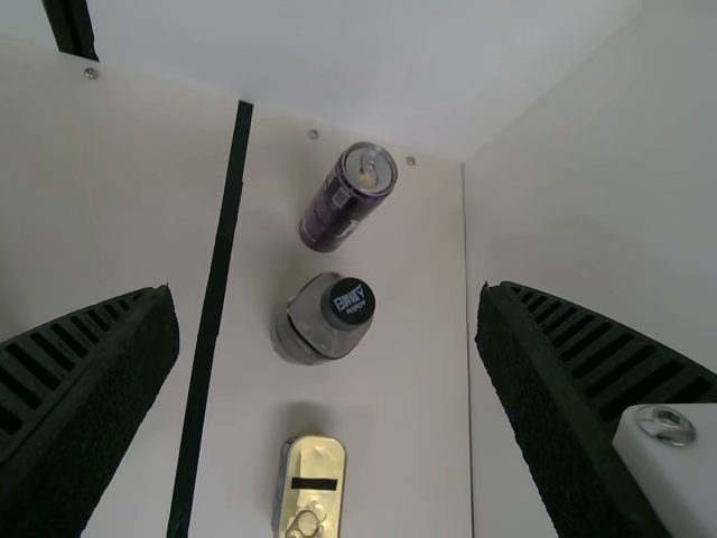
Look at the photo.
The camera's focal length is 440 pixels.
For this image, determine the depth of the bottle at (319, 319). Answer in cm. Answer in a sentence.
The estimated depth of the bottle at (319, 319) from the camera is 35.0 cm.

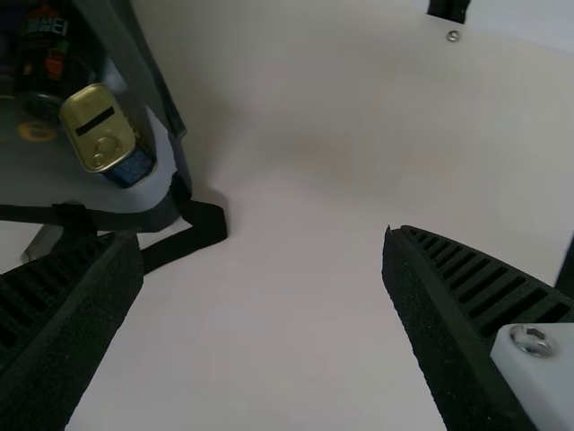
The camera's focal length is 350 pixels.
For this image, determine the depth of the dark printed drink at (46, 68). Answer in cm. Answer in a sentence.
The estimated depth of the dark printed drink at (46, 68) from the camera is 35.3 cm.

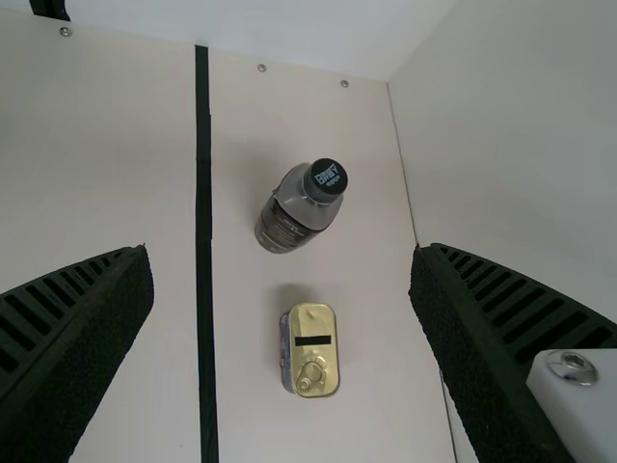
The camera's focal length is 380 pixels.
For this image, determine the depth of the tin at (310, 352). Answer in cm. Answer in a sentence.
The estimated depth of the tin at (310, 352) from the camera is 41.6 cm.

